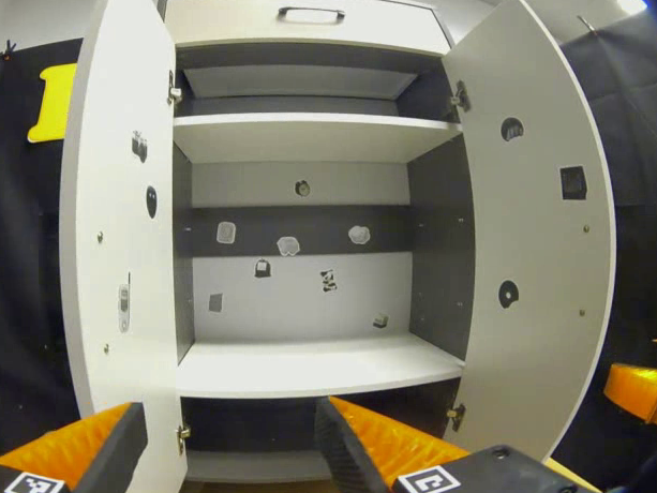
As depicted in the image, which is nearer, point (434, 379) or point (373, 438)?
point (373, 438)

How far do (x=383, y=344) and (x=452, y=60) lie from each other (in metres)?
0.67

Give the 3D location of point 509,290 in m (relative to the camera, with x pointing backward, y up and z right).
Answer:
(-0.457, -0.071, 0.276)

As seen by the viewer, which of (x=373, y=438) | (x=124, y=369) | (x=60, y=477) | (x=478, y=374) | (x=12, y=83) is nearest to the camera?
(x=60, y=477)

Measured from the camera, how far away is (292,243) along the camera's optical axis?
801 mm

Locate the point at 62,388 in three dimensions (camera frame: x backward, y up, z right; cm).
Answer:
(-59.1, -42.0, -62.5)

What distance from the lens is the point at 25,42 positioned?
61.0cm

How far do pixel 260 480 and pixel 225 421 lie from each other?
0.21m

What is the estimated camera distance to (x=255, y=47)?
0.49 m

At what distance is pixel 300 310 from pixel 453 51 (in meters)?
0.71

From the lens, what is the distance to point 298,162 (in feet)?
2.64

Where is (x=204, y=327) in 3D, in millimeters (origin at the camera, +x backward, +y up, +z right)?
(-751, -221, -286)

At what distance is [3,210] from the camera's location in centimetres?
56.8

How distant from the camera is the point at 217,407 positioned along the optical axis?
69.8cm

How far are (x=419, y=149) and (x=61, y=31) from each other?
1.17 m

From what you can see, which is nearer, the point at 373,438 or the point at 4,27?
the point at 373,438

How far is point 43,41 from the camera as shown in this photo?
2.075 feet

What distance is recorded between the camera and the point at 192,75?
22.59 inches

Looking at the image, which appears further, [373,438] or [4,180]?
[4,180]

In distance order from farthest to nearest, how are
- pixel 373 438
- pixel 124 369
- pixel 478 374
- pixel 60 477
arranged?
pixel 478 374
pixel 124 369
pixel 373 438
pixel 60 477

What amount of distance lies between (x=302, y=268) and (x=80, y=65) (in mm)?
667

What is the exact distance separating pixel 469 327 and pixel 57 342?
898 millimetres

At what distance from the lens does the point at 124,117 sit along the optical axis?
289 mm
